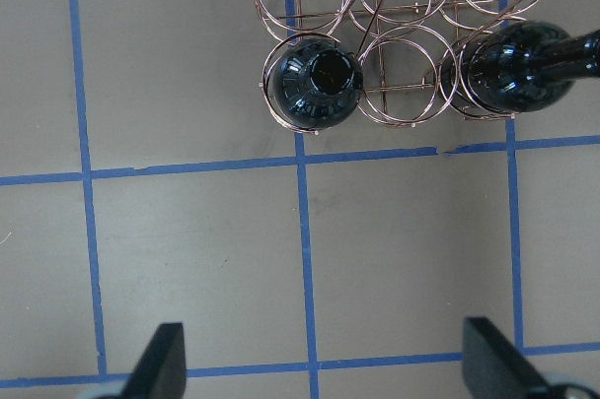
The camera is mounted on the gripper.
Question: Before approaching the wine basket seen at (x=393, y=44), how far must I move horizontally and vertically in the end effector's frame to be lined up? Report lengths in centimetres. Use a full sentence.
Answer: The in-plane displacement from the gripper axis to the wine basket seen at (x=393, y=44) amounts to 10.7 centimetres right and 15.8 centimetres up.

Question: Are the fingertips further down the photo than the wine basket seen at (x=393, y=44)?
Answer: Yes.

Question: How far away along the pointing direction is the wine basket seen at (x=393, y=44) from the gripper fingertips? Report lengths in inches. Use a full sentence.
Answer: Along where the gripper points, the separation between its tips and the wine basket seen at (x=393, y=44) is 14.6 inches.

